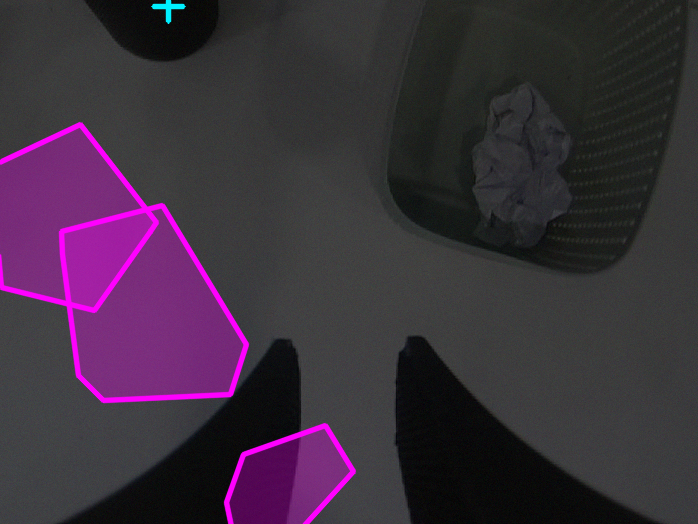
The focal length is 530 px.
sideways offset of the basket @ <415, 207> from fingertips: 5 cm to the right
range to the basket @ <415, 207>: 38 cm
